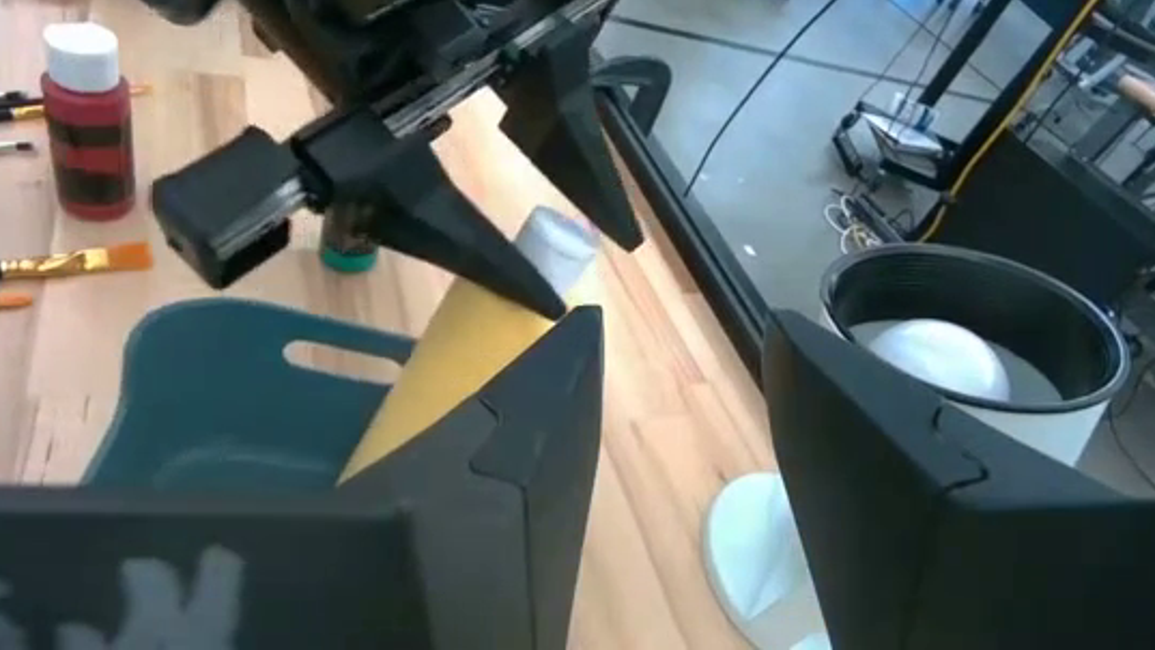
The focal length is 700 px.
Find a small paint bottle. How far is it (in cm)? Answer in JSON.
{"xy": [87, 102], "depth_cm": 32.0}
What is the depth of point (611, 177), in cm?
24.2
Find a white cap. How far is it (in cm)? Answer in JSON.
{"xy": [82, 44], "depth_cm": 31.0}
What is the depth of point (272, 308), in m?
0.275
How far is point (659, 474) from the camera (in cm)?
38.8
